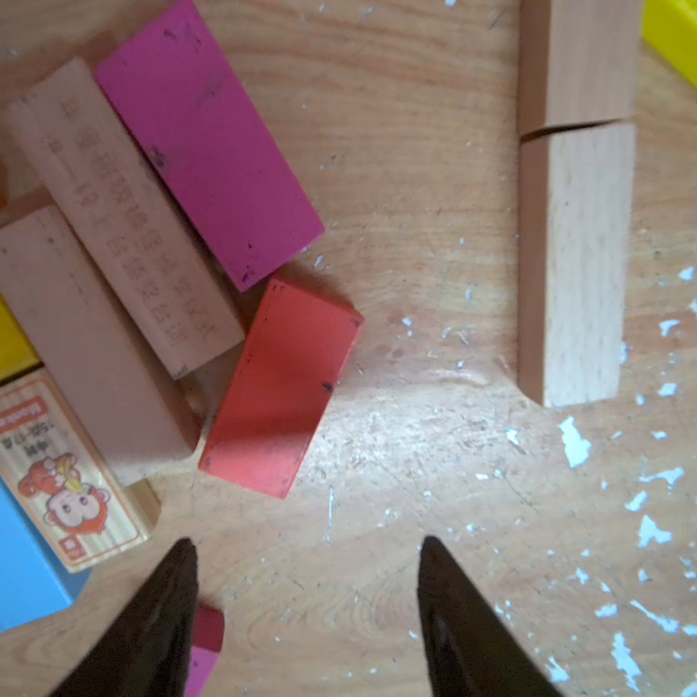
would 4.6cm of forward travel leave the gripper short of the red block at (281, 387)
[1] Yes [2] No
[2] No
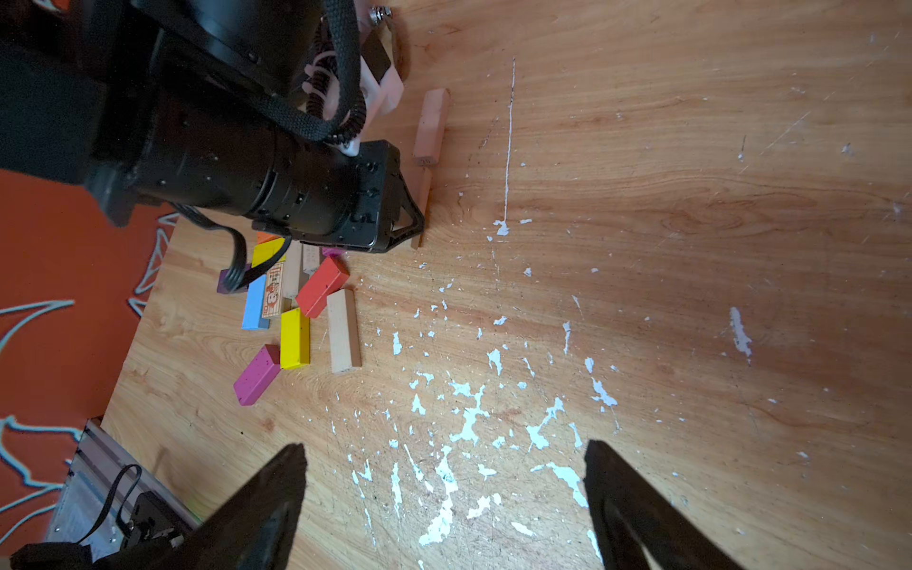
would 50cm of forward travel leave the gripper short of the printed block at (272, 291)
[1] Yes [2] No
[2] No
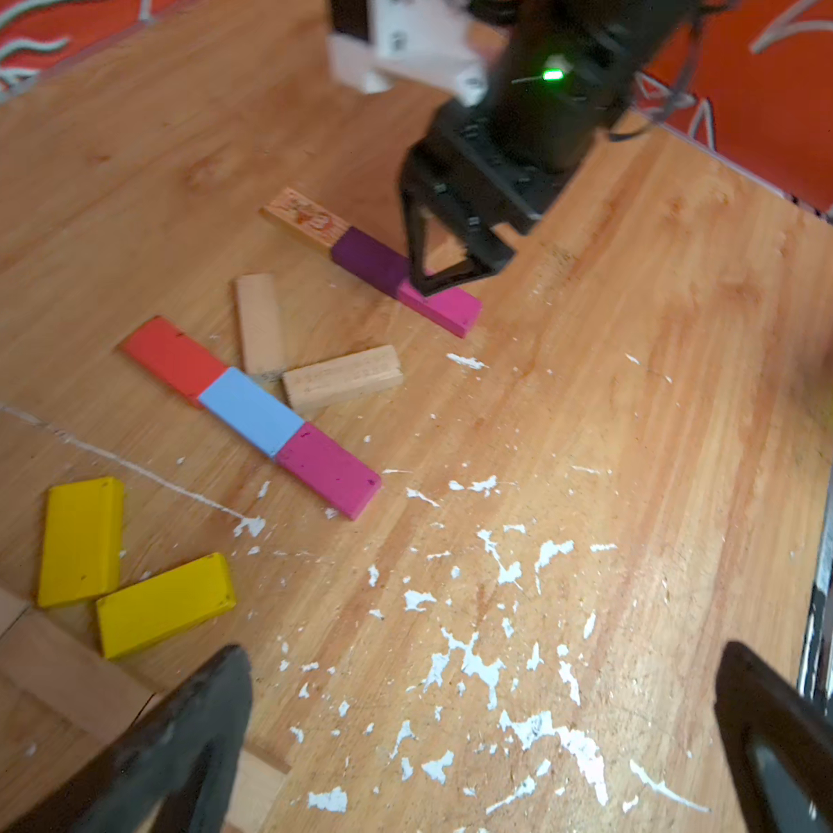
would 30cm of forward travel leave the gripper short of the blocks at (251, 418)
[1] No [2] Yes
[1] No
